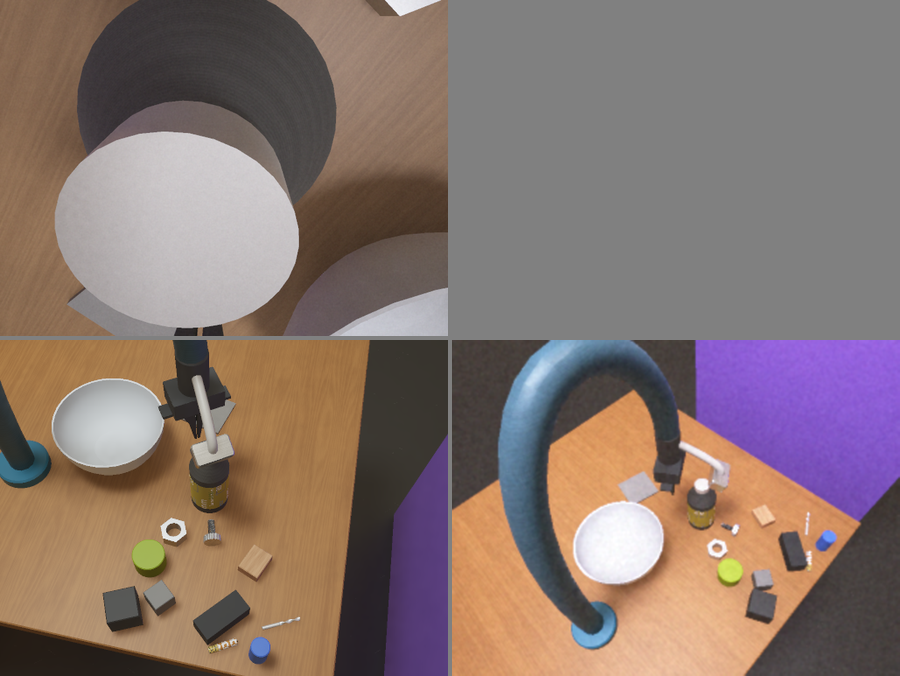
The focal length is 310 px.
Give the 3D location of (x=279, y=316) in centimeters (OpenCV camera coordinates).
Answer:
(4.3, 11.5, 24.5)

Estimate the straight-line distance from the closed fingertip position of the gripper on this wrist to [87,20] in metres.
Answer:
0.14

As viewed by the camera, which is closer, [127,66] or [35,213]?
[127,66]

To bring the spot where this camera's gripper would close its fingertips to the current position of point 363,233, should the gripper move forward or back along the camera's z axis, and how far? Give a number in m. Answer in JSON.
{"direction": "forward", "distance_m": 0.093}

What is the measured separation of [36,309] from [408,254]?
267 mm

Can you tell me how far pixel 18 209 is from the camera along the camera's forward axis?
0.21m

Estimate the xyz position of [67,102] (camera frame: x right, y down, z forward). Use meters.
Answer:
(-0.087, -0.037, 0.175)

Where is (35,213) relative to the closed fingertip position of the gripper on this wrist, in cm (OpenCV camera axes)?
(-11.8, -1.5, 9.5)

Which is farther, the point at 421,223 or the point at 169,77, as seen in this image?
the point at 421,223

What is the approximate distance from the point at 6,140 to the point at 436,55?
0.24 m

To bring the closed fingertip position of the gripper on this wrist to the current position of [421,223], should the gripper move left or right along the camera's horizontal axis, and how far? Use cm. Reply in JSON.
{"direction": "right", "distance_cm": 13.5}

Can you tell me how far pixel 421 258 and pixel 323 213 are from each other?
0.07 meters

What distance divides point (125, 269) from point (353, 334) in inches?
10.14

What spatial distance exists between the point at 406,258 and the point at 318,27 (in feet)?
0.38

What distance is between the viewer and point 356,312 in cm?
13.3

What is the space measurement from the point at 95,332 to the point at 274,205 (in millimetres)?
283

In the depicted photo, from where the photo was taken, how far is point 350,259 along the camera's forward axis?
0.17 meters

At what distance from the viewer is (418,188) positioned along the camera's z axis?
0.19m

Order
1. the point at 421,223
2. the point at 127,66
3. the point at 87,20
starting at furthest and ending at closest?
the point at 421,223, the point at 87,20, the point at 127,66

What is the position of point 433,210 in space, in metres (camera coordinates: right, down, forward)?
(0.132, 0.027, 0.199)

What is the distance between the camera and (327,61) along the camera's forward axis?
6.37 inches

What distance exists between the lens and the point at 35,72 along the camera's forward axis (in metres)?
0.17

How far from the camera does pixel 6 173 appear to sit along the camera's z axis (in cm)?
19.7

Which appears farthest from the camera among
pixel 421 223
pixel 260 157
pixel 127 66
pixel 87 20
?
pixel 421 223

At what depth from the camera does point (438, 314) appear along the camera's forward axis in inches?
9.12

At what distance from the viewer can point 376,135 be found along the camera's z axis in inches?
7.01
